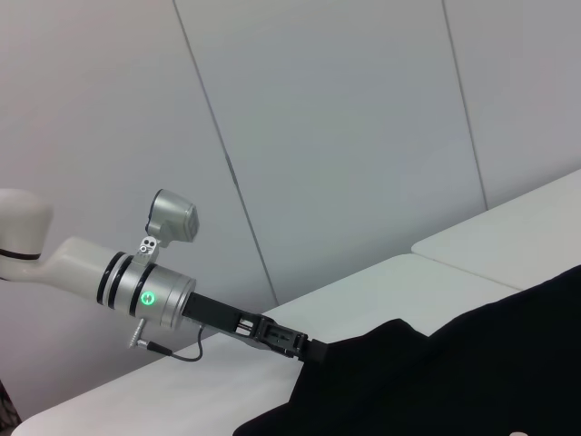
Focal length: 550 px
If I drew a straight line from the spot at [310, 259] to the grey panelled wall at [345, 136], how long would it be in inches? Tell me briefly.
Just about 7.9 inches.
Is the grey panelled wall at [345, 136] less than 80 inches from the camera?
Yes
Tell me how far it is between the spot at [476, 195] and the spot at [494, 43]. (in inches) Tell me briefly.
Roughly 9.8 inches in a straight line.
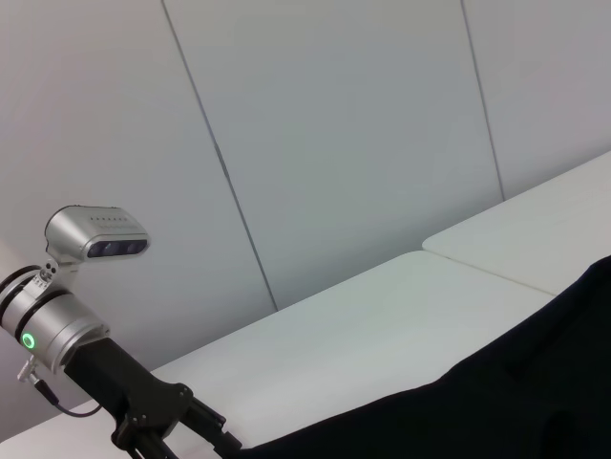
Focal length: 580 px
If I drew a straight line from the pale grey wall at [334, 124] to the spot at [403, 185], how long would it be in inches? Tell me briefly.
Just about 5.6 inches.
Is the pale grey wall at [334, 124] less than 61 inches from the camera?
Yes
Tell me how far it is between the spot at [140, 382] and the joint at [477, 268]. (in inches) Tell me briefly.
Roughly 16.4 inches in a straight line.
